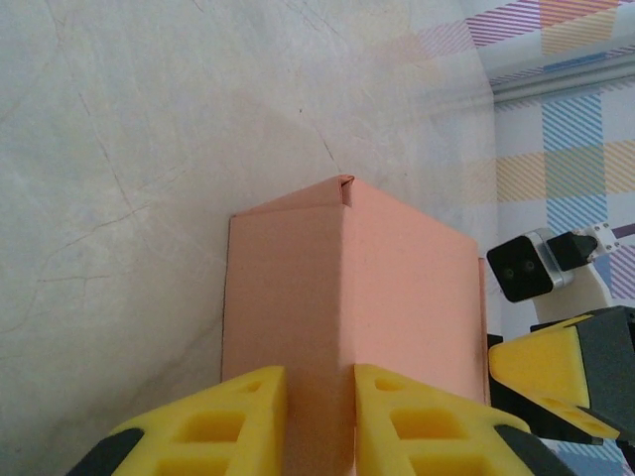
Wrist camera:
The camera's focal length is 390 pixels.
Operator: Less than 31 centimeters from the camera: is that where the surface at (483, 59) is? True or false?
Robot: false
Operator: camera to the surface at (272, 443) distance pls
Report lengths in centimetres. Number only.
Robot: 6.8
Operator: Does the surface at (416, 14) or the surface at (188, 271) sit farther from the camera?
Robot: surface at (416, 14)
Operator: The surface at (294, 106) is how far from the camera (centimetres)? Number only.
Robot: 14.9
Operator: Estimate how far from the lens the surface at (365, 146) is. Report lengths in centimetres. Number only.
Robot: 20.5
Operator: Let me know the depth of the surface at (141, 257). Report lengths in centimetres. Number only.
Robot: 9.2
